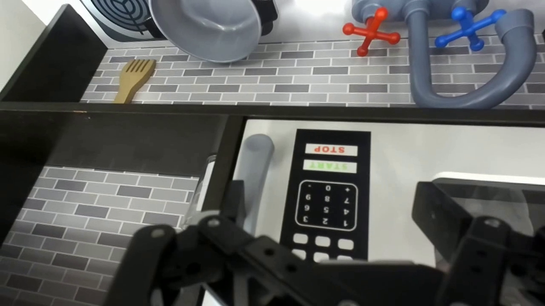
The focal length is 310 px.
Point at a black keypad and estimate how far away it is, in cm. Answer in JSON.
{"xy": [326, 211], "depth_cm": 18.1}
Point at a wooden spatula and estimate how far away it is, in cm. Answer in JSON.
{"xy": [139, 68], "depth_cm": 45.7}
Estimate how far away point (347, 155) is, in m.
0.195
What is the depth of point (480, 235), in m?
0.106
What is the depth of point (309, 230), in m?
0.178
